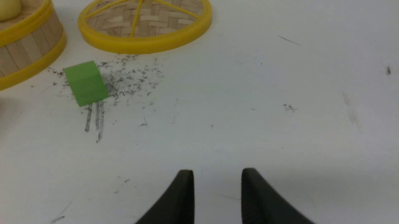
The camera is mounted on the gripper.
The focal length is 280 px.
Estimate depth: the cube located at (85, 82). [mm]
278 millimetres
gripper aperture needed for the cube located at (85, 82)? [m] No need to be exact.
0.03 metres
